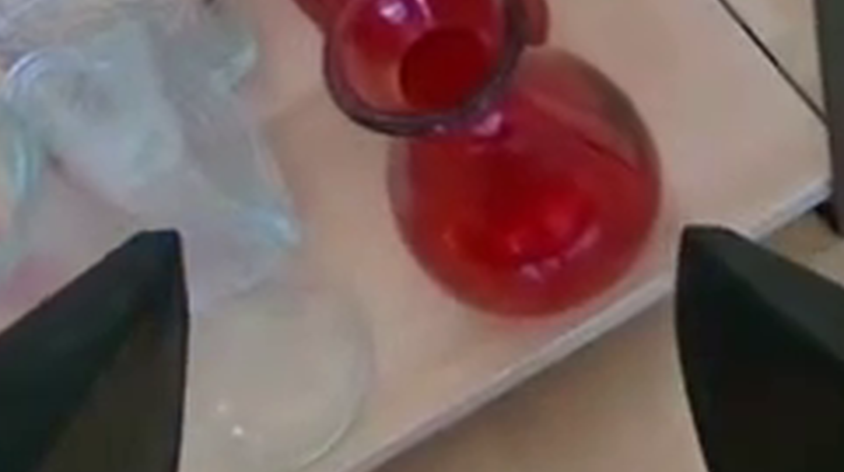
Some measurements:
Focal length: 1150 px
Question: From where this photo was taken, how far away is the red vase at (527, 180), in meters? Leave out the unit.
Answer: 0.266

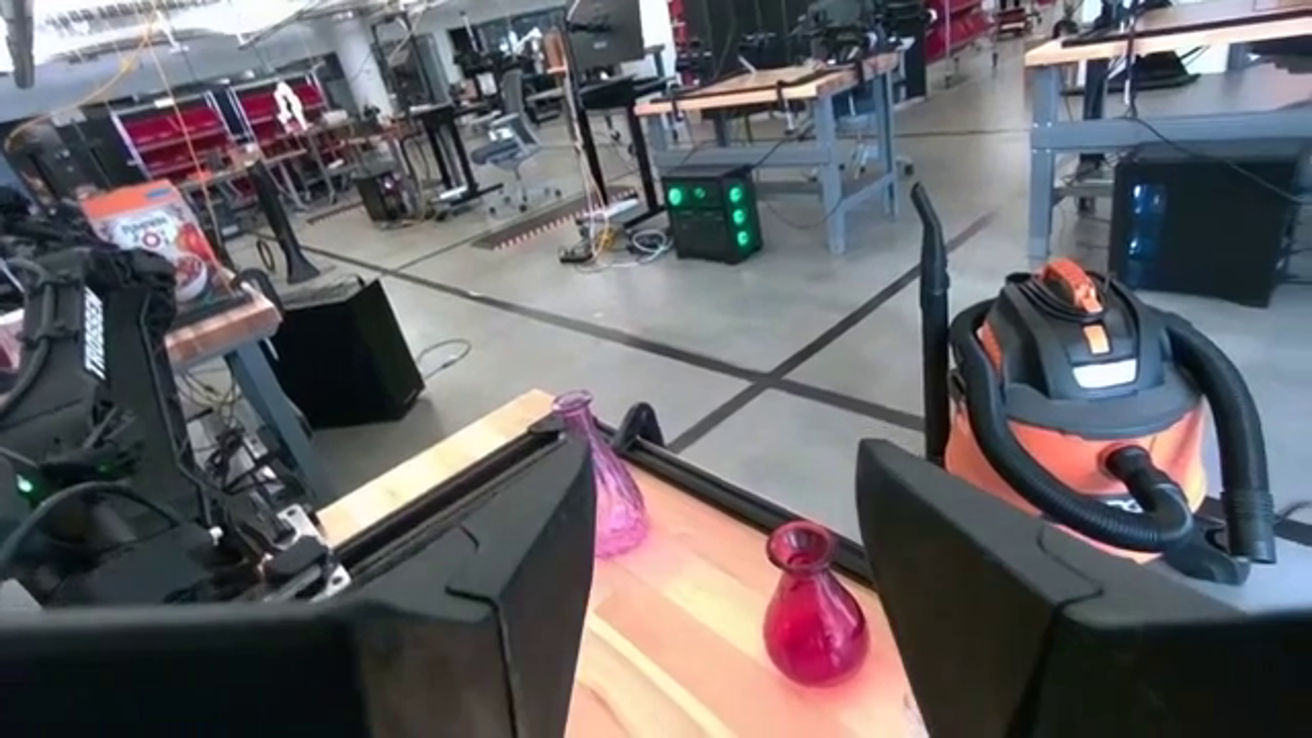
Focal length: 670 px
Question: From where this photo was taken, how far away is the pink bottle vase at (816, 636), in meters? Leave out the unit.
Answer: 0.424

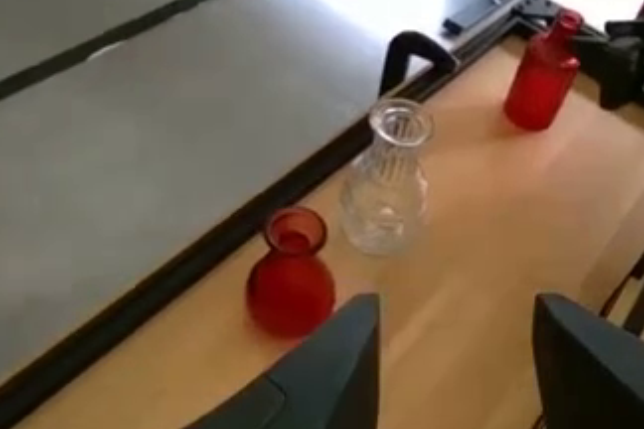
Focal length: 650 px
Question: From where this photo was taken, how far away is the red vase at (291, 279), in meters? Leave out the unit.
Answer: 0.458

